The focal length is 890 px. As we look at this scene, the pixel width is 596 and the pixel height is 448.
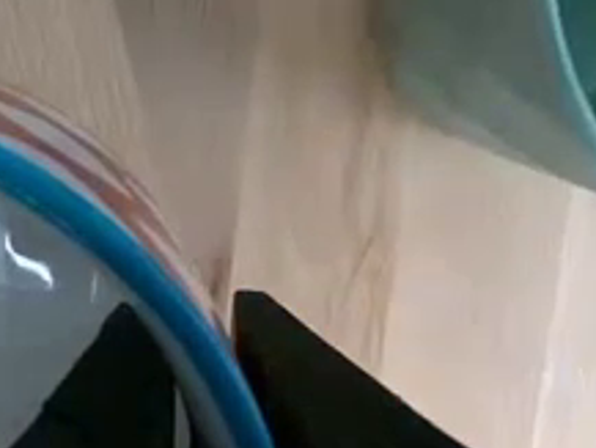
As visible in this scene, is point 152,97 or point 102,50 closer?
point 102,50

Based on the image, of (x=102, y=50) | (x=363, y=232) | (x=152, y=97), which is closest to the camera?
(x=102, y=50)

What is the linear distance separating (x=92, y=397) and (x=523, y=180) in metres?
0.200

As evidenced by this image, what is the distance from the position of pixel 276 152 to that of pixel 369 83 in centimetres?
3.0

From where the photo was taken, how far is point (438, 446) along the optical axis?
0.242 ft

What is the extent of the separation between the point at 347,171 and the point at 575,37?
6.7 cm

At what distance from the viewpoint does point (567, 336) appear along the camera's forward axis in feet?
0.884

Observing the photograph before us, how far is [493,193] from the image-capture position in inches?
10.10

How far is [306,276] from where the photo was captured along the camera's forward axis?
24.5cm

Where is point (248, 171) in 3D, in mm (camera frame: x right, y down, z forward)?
(-14, -14, 237)

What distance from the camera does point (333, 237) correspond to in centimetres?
24.6

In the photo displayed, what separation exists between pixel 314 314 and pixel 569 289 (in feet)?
0.237

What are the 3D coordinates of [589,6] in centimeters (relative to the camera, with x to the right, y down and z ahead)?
(7.3, -5.6, 24.7)

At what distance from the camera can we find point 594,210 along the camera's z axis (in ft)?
0.872

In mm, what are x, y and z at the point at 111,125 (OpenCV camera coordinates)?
(-39, -20, 180)

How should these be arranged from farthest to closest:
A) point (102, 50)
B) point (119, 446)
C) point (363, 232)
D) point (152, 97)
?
point (363, 232)
point (152, 97)
point (102, 50)
point (119, 446)

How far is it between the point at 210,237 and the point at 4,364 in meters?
0.091

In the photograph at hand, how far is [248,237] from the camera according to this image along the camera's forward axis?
23.9cm

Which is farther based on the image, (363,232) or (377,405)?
(363,232)

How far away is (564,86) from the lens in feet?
0.490

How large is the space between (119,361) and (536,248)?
0.646 feet

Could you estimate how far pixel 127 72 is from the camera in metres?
0.180
